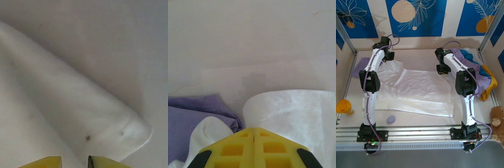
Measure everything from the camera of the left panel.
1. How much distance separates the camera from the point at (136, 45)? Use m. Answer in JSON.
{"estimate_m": 0.125}
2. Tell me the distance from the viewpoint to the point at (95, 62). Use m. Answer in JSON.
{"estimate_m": 0.124}
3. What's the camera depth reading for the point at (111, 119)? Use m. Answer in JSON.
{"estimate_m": 0.137}
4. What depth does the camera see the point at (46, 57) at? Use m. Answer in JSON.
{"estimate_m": 0.119}
